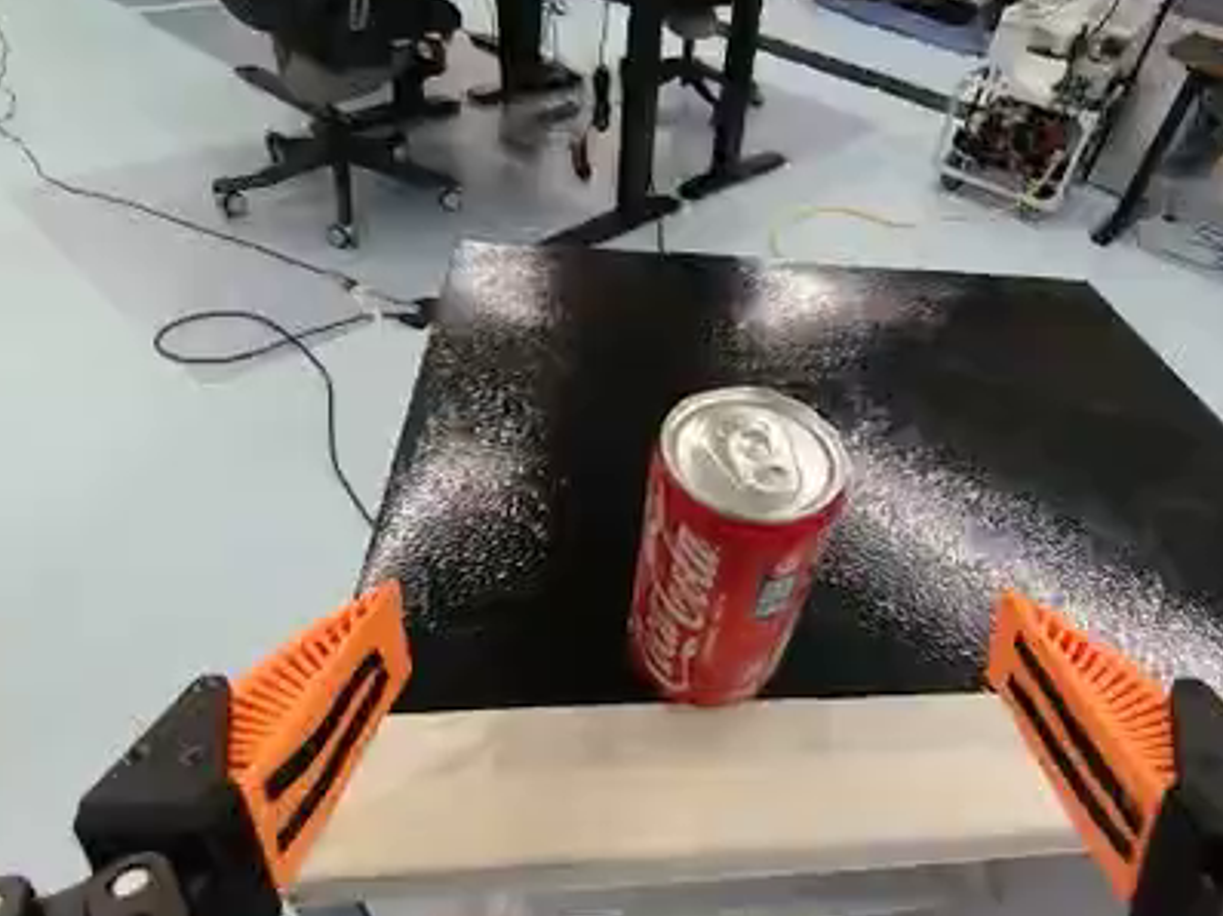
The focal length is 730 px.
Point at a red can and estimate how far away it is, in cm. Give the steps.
Position in the image: (748, 468)
Opposite edges: (647, 520), (811, 574)
Apparent size = sqrt((811 - 647)^2 + (574 - 520)^2) = 173 px
Physical size ≈ 5.0 cm
Depth = focal length * physical size / apparent size = 730 * 5.0 / 173 = 21.1 cm
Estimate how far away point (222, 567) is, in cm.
116.4
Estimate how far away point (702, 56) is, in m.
3.279
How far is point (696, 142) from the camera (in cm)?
274.8
